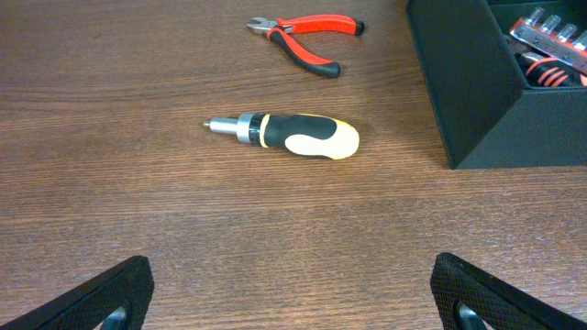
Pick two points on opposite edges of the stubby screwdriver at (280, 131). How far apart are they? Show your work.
Physical size ≈ 12.0 cm
Edge pixels: (203, 124), (359, 140)
Apparent size = √((359 − 203)² + (140 − 124)²) = 157 px
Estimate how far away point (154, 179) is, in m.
0.22
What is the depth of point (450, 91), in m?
0.21
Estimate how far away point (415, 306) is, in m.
0.17
